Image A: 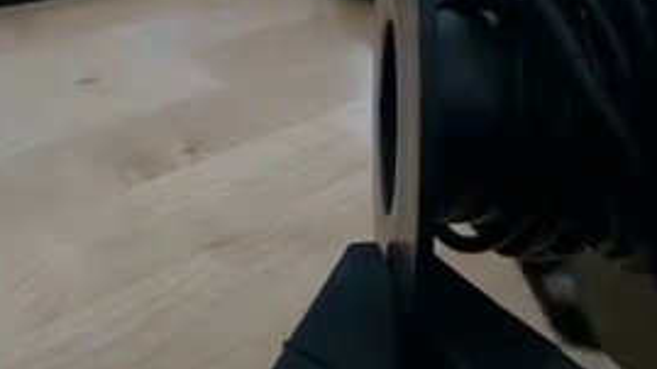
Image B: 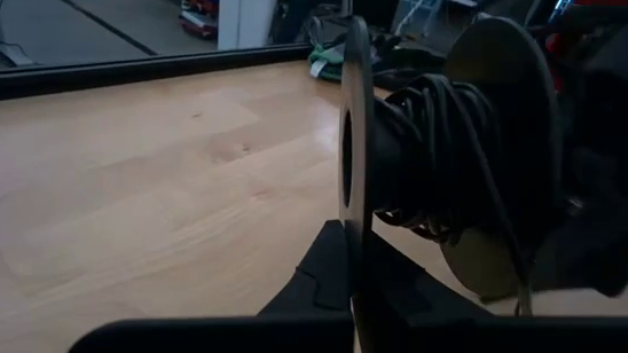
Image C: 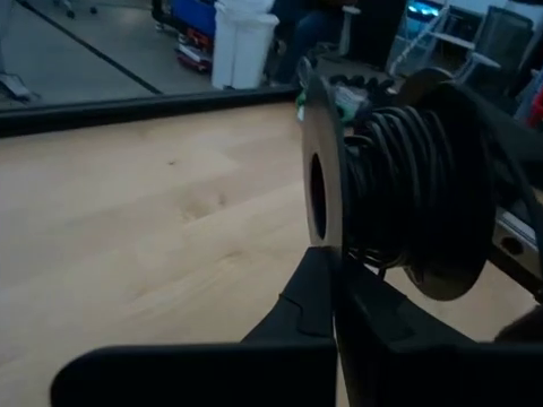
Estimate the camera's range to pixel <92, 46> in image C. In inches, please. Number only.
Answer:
122.4
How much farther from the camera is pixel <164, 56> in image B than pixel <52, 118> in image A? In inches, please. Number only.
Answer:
3.3
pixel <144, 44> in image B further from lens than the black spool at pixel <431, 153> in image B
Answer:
Yes.
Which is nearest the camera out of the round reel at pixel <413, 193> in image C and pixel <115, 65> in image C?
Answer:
round reel at pixel <413, 193> in image C
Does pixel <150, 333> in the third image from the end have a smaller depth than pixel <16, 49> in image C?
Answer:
Yes.
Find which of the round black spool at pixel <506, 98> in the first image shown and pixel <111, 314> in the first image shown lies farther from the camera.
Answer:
pixel <111, 314> in the first image shown
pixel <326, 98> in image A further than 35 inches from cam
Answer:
No.
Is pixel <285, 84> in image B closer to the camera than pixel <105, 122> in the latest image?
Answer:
No.
